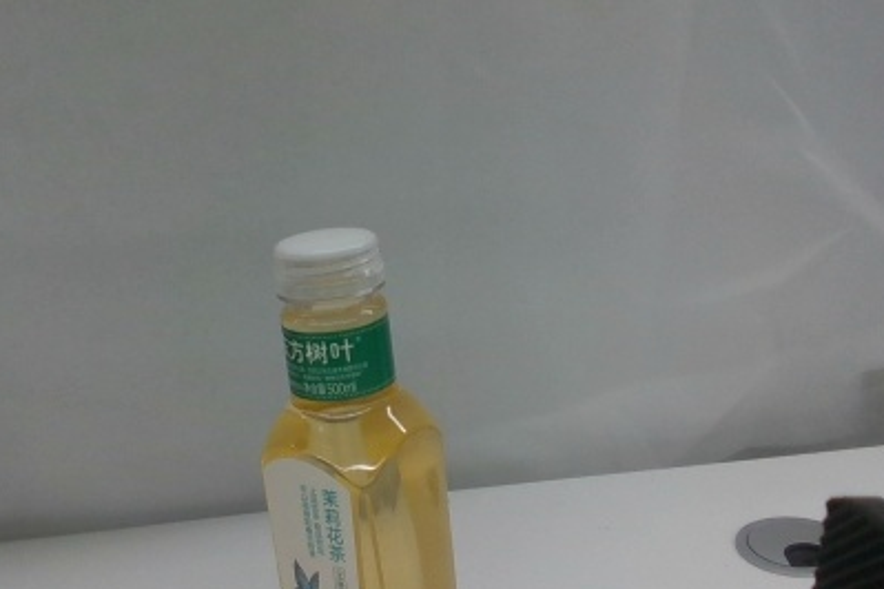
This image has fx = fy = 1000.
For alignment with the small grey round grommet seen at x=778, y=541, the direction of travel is right.
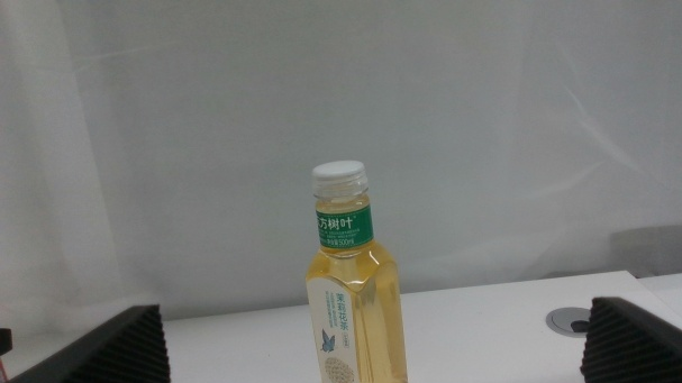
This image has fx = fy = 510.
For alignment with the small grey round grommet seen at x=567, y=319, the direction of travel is right.
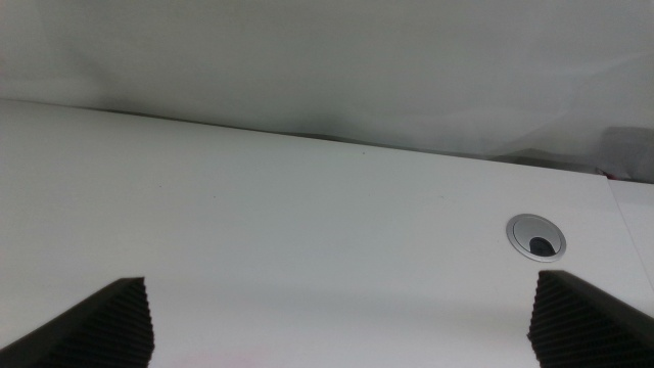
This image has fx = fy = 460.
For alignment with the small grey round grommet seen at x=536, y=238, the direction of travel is right.
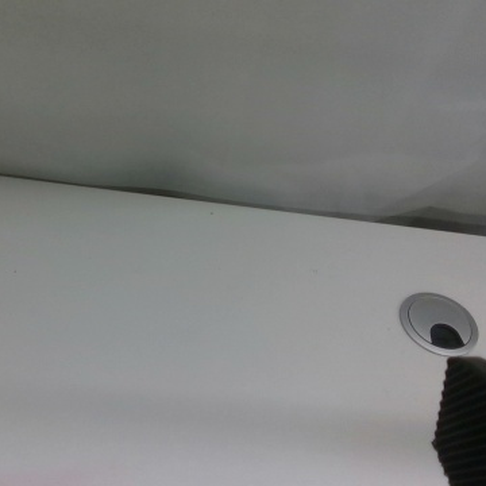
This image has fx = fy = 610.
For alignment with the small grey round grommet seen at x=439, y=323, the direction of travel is right.
